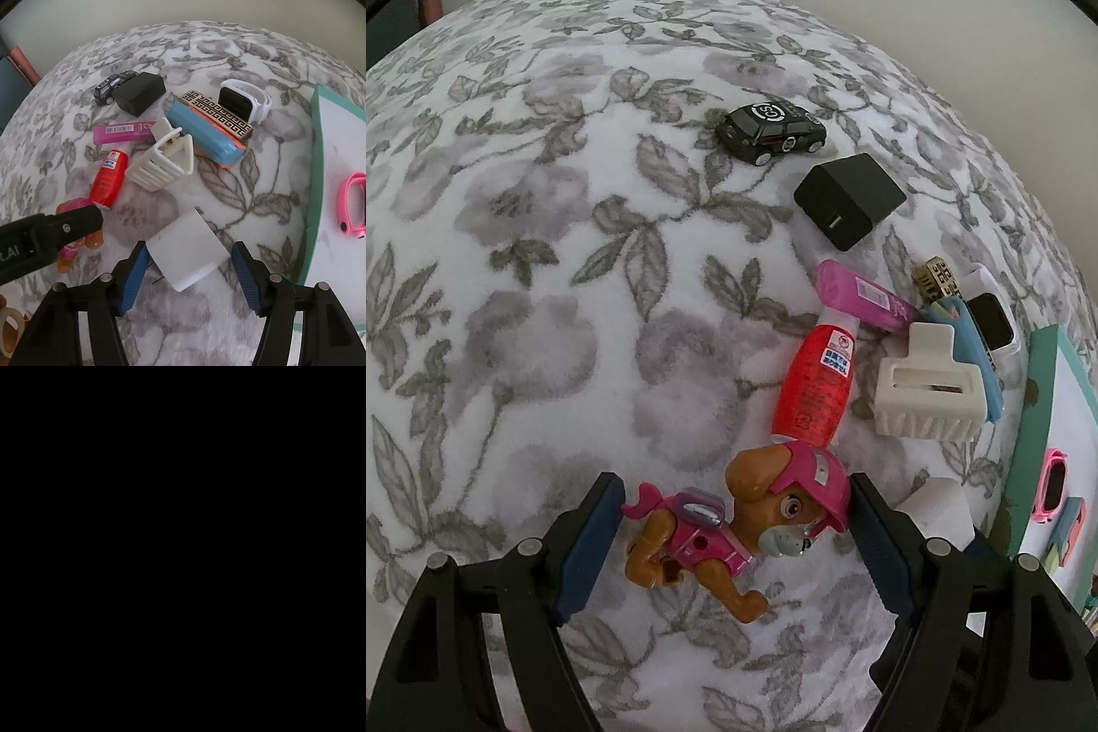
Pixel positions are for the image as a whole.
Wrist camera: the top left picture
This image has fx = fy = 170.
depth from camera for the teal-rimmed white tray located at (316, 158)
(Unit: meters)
0.115m
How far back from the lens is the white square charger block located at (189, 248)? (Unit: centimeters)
10.0cm
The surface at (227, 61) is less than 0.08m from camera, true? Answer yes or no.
no
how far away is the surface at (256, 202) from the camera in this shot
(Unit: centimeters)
12.8cm
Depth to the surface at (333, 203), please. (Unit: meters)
0.109m
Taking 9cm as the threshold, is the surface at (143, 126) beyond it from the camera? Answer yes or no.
yes
